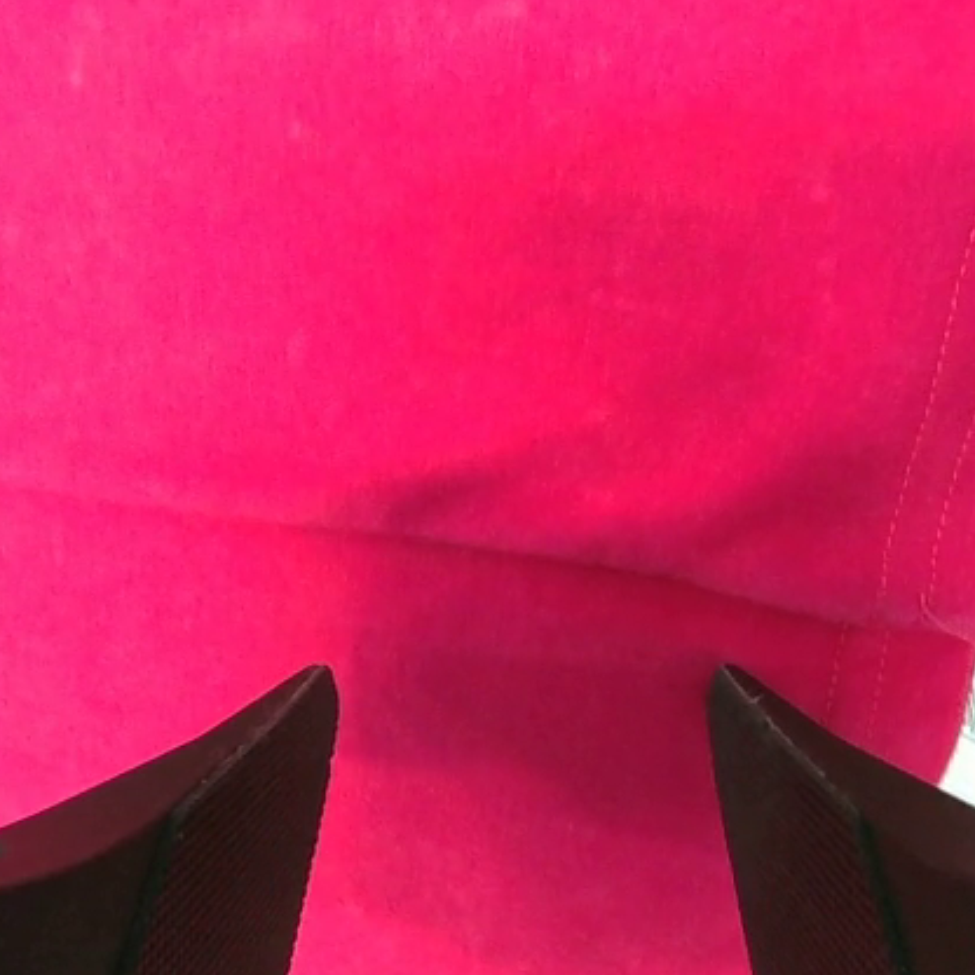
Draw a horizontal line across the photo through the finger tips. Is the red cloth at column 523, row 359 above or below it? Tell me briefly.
The red cloth at column 523, row 359 appears above the finger tips in the photo.

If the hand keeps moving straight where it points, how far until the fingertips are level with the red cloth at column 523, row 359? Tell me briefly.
Around 3.6 centimeters to go.

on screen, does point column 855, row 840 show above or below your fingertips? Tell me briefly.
Point column 855, row 840 appears below the fingertips in the photo.

